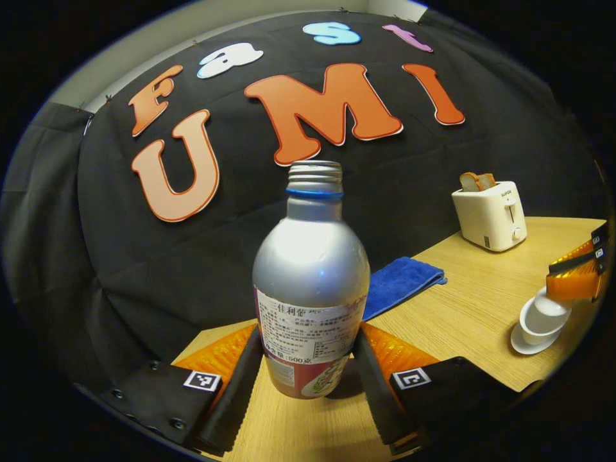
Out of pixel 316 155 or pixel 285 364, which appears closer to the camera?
pixel 285 364

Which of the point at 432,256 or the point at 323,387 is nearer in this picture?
the point at 323,387

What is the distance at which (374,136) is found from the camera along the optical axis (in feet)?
1.541

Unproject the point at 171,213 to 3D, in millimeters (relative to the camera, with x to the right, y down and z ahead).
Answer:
(-381, -56, 479)

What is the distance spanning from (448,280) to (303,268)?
40.8 cm

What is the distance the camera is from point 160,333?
51.5 centimetres

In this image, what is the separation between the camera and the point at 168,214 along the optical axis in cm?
47.9

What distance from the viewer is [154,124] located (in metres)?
0.444

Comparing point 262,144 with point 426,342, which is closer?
point 426,342

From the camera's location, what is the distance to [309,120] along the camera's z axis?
1.477ft

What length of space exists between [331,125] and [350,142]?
6.9 centimetres

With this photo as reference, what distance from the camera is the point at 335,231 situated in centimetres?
8.8

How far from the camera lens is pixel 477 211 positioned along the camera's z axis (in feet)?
1.197

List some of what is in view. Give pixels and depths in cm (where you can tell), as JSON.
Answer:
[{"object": "counter", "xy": [459, 314], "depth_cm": 23.0}, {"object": "water bottle", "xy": [310, 282]}, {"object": "teacup", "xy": [539, 319]}]

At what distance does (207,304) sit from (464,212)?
2.622 ft

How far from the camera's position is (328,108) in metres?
0.446

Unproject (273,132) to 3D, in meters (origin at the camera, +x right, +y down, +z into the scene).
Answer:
(-0.085, -0.281, 0.456)

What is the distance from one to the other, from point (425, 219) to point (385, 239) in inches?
5.49
